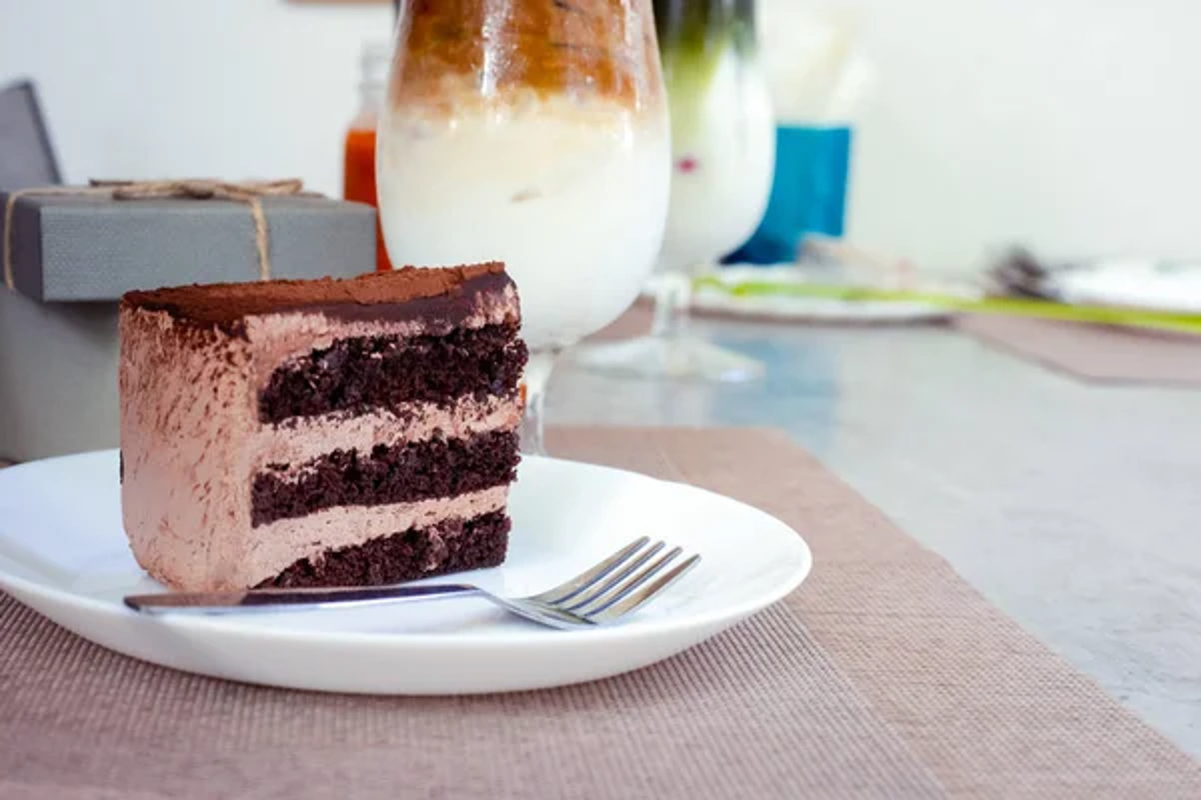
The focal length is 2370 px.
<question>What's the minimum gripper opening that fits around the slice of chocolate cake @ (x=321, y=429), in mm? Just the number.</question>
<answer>82</answer>
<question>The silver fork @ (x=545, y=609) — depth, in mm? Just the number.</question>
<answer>599</answer>
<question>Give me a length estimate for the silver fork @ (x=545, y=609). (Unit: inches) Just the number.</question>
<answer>5.8</answer>
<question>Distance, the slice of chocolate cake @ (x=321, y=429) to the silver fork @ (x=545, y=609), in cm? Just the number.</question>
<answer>8.2</answer>
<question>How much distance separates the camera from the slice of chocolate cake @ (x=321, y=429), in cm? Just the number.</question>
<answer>63.1</answer>
